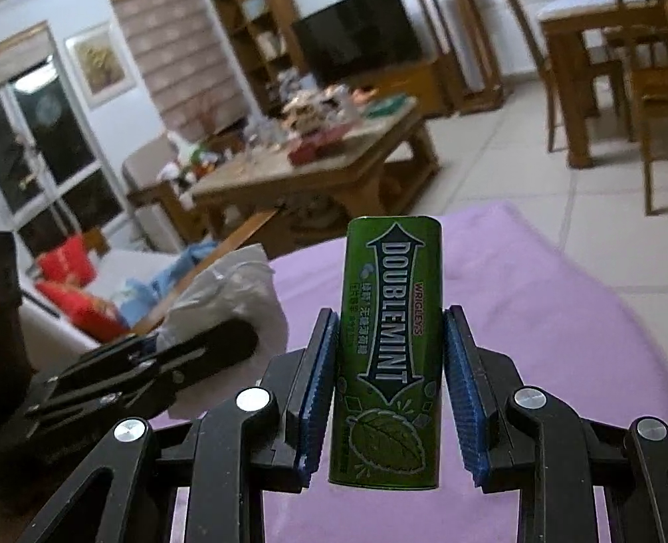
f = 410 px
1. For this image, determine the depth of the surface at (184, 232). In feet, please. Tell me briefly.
The camera is 10.3 ft from the surface at (184, 232).
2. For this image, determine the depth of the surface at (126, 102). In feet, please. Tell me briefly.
The camera is 11.0 ft from the surface at (126, 102).
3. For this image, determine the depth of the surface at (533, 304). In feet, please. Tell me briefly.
The camera is 0.9 ft from the surface at (533, 304).
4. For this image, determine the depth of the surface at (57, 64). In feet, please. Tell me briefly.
The camera is 9.2 ft from the surface at (57, 64).
